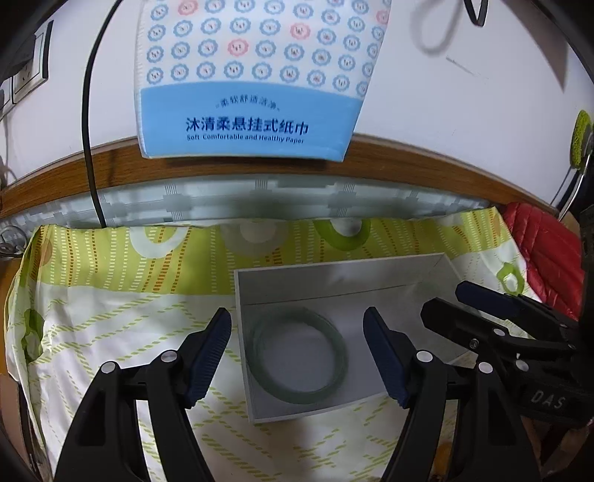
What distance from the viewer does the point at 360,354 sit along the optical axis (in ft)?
0.520

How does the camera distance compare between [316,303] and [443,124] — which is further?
[443,124]

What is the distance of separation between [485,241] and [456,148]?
14.2cm

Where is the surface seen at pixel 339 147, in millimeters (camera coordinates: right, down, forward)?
(29, -73, 144)

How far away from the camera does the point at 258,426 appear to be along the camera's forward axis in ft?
0.375

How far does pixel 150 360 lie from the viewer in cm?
12.7

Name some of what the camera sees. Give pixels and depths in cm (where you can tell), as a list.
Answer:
- open white box [334,278]: 17.0 cm
- red padded garment [542,252]
- wooden rail [408,152]: 20.0 cm
- pale green bangle [307,396]
- green patterned cloth [111,318]: 13.7 cm
- black cable [87,148]

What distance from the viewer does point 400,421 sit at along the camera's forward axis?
0.397ft

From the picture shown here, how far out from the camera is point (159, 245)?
7.29 inches

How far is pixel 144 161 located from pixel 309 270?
0.169 metres

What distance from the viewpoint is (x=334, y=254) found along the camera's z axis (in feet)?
0.714

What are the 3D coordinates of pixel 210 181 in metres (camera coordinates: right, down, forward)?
(-0.093, -0.075, 0.222)

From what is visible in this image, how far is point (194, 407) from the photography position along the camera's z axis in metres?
0.115

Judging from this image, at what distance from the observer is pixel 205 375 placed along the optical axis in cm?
7.5

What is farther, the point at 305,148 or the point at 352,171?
the point at 352,171

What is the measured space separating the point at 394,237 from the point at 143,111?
0.258 metres

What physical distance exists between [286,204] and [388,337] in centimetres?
20.4

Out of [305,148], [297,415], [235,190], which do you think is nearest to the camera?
[297,415]
